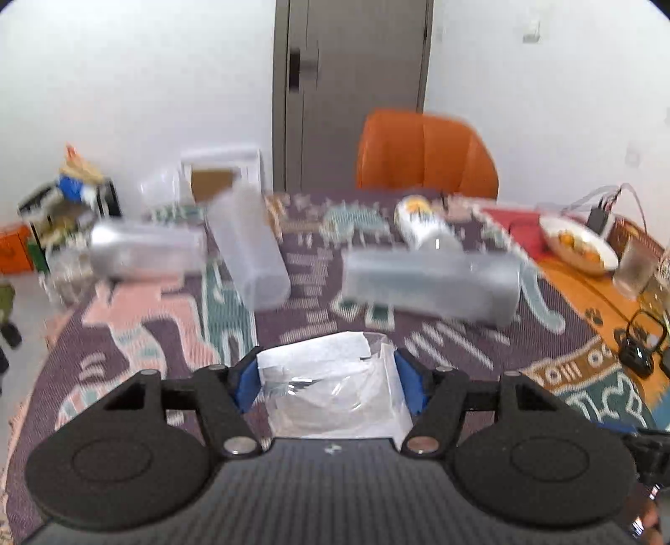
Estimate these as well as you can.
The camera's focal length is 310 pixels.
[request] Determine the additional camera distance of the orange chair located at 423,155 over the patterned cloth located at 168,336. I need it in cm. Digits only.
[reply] 57.5
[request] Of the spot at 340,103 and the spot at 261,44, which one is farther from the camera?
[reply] spot at 340,103
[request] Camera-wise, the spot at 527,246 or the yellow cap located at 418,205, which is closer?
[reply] yellow cap located at 418,205
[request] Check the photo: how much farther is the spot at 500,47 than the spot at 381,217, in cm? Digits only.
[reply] 36.5
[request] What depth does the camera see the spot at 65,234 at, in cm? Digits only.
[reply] 127.1
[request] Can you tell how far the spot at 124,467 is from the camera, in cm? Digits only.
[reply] 4.4
